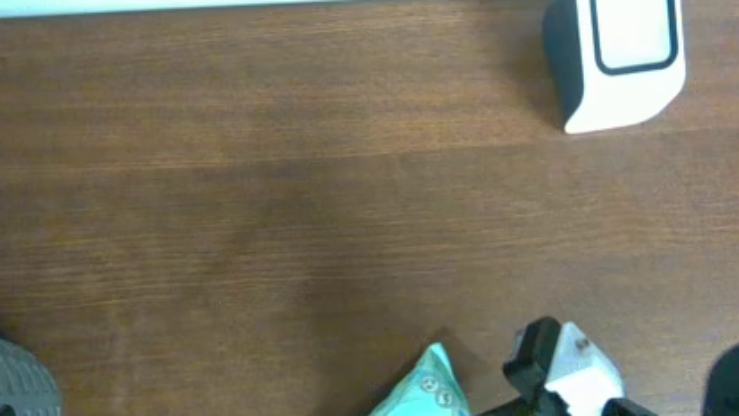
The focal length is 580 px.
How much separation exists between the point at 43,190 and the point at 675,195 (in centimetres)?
54.0

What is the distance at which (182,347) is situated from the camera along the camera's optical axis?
435 mm

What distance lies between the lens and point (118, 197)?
457mm

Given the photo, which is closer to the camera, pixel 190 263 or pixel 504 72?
pixel 190 263

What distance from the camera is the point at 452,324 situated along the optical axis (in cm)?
47.4

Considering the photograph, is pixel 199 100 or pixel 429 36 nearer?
pixel 199 100

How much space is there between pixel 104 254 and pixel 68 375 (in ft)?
0.316

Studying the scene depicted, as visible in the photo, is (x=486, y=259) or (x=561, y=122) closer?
(x=486, y=259)

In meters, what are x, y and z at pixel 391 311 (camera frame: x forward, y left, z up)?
(0.468, -0.017, -0.084)

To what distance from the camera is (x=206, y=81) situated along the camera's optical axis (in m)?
0.494

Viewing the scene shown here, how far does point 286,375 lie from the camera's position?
1.450 ft

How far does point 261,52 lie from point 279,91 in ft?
0.132

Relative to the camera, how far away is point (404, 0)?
0.544 metres

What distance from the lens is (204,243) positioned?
0.458 metres

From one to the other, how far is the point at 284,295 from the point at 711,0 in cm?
49.9

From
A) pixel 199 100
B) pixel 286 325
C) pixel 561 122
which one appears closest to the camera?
pixel 286 325

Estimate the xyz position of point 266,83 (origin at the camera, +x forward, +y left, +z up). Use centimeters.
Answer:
(50.2, 9.0, 10.8)

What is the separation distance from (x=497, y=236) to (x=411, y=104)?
0.136 metres

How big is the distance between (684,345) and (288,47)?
1.381ft

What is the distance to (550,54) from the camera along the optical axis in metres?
0.544

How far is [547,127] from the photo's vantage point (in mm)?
533

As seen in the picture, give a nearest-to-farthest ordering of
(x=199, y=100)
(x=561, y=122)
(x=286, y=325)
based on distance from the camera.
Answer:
(x=286, y=325) → (x=199, y=100) → (x=561, y=122)

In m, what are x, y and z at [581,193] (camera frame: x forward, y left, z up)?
(0.522, -0.182, 0.012)
